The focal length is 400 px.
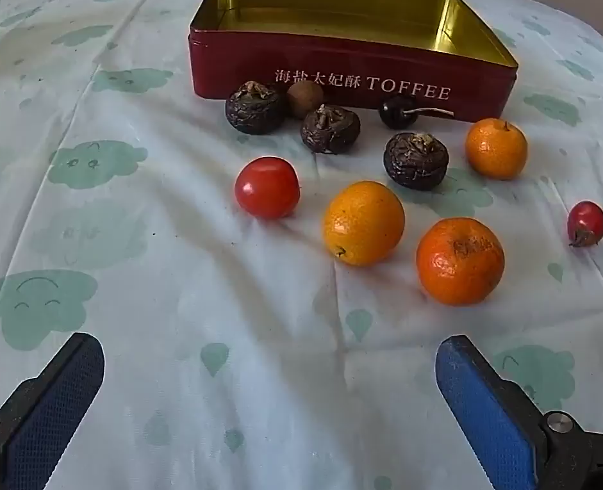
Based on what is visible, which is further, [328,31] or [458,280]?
[328,31]

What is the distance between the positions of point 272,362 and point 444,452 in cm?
8.2

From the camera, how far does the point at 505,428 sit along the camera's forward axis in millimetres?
70

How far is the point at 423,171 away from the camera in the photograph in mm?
207

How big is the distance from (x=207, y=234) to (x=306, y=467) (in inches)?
4.60

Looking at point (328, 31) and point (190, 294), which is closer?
point (190, 294)

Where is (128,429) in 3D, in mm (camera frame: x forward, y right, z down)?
(133, -66, 74)

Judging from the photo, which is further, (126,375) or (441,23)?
(441,23)

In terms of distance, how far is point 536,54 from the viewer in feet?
1.236

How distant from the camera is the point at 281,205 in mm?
186

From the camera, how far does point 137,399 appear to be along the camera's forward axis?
141 mm

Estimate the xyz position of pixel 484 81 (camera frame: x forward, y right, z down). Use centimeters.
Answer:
(23.9, 13.1, -11.2)

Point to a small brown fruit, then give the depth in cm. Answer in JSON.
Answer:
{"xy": [304, 97], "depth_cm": 23.1}

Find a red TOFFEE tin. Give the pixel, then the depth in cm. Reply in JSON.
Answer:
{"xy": [351, 80], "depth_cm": 24.1}

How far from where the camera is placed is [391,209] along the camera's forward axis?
17.2 centimetres

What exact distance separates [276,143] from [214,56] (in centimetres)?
7.1

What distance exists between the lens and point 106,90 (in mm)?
257

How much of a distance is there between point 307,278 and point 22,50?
0.390m

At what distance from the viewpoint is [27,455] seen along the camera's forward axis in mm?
56

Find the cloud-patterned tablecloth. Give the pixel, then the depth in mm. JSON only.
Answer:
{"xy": [140, 301], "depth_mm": 166}

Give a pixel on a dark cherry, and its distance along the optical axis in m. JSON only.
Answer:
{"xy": [397, 112], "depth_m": 0.237}
